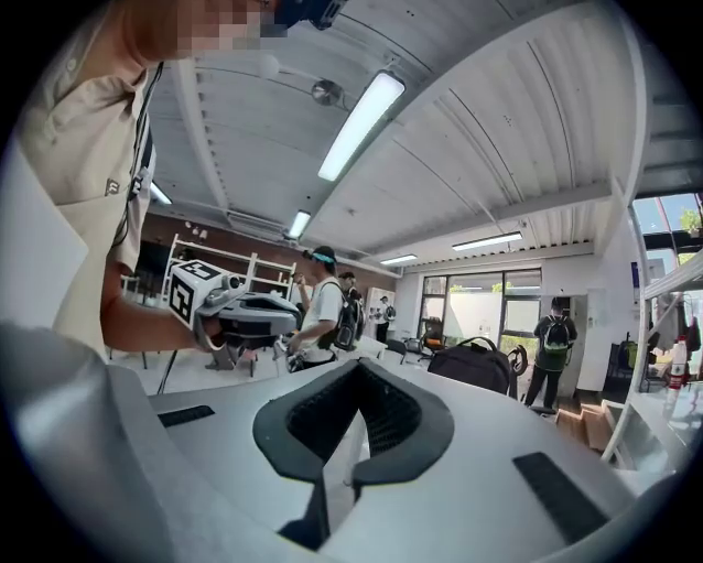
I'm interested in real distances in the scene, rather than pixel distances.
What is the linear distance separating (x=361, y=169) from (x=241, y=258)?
331.2 cm

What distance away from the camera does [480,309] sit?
357.5cm

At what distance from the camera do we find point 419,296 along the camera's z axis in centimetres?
518.3

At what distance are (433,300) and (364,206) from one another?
12.498 ft

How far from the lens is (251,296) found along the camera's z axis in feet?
0.808

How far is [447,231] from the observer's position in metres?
2.516

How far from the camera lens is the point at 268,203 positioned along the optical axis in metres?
2.874

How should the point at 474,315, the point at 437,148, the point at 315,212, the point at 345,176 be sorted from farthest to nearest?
the point at 474,315 → the point at 315,212 → the point at 345,176 → the point at 437,148

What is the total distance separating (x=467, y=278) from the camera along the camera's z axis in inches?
159.19

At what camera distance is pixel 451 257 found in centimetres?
409.2

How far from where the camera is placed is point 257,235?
4.074m

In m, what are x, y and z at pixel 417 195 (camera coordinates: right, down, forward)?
(0.915, -1.214, 2.084)

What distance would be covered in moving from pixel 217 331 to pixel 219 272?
0.316 feet

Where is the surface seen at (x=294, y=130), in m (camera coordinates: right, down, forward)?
(-0.608, -1.557, 1.327)

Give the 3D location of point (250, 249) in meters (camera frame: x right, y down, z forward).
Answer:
(-2.690, -0.840, 4.045)

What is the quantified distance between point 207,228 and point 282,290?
270.7 centimetres

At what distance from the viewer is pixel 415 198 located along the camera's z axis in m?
2.163

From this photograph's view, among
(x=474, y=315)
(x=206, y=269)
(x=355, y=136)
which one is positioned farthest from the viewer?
(x=474, y=315)

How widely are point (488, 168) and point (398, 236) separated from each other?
2.320 meters

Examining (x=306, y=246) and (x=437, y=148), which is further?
(x=306, y=246)

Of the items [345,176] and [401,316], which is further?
[401,316]

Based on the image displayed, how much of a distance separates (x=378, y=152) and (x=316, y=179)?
0.976 metres

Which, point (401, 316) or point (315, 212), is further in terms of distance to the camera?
point (401, 316)
